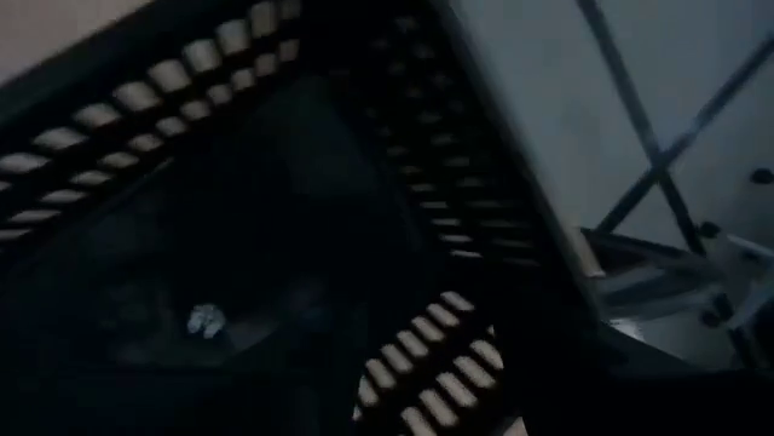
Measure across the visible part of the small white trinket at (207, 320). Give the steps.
Real size ≈ 1.0 cm
Edge pixels: (189, 314), (224, 326)
Size in pixels = √((224 − 189)² + (326 − 314)²) = 37 px
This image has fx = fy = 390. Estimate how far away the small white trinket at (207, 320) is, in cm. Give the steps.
Distance from the camera = focal length × real size / size in pixels = 390 × 1.0 / 37 = 10.5 cm
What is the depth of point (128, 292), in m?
0.106
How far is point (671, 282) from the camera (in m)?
0.144
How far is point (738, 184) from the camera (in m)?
1.592
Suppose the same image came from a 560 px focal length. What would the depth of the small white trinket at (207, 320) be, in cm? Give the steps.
Distance from the camera = focal length × real size / size in pixels = 560 × 1.0 / 37 = 15.1 cm
